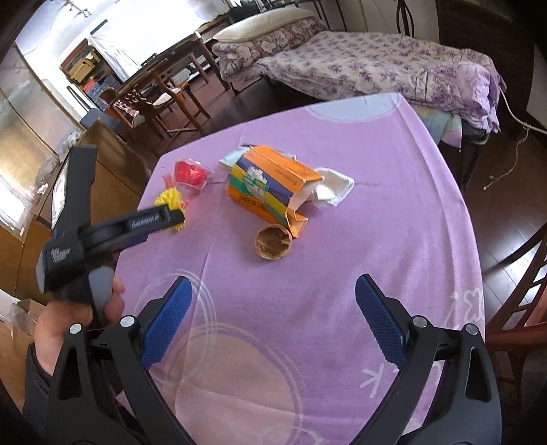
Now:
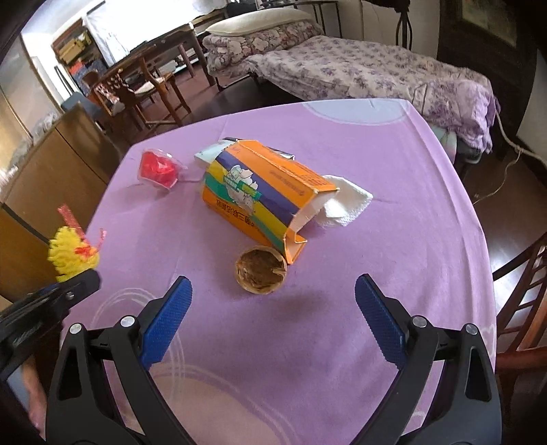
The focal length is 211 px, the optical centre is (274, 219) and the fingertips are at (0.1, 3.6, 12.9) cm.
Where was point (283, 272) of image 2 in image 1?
[288, 242]
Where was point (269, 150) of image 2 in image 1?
[276, 152]
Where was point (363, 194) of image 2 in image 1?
[345, 180]
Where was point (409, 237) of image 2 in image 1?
[393, 213]
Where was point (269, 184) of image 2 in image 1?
[274, 179]
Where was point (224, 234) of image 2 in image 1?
[246, 219]
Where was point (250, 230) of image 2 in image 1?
[264, 214]
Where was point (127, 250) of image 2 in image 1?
[168, 242]
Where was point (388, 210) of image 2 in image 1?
[374, 192]
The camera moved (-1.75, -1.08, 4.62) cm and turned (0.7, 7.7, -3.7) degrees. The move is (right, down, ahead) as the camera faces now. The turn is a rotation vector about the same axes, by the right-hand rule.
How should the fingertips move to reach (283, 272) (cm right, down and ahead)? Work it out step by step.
In image 1: (288, 242)
Lens distortion: too large to triangulate
Depth by eye ≈ 12.4 cm
Right of the camera = (x - centre x) × depth / focal length = (283 - 274) × 12.4 / 211 = 0.5 cm
Down from the camera = (y - centre y) × depth / focal length = (272 - 219) × 12.4 / 211 = 3.1 cm
Offset = (right, down, depth) - fingertips = (0.5, 3.1, 12.4) - (0.1, 3.6, 12.9) = (0.4, -0.5, -0.5) cm
Between the fingers? yes
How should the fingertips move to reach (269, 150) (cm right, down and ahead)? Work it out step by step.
In image 1: (276, 152)
Lens distortion: small
Without the rotation = (276, 152) rotated by (-0.7, -7.7, 3.7) degrees = (252, 154)
Disparity in x = 252 - 269 = -17 px
Pixels from centre = 252 - 274 = -22 px
Depth = (focal length × move right - pixels from centre × move ahead) / disparity = (211 × (-1.75) - (-22) × 4.62) / (-17) = (-369.25 - (-101.64)) / (-17) = -267.61 / (-17) = 15.7 cm
Right of the camera ≈ -0.4 cm
Down from the camera ≈ -5.3 cm
Offset = (right, down, depth) - fingertips = (-0.4, -5.3, 15.7) - (0.1, 3.6, 12.9) = (-0.5, -8.9, 2.8) cm
Between the fingers? no
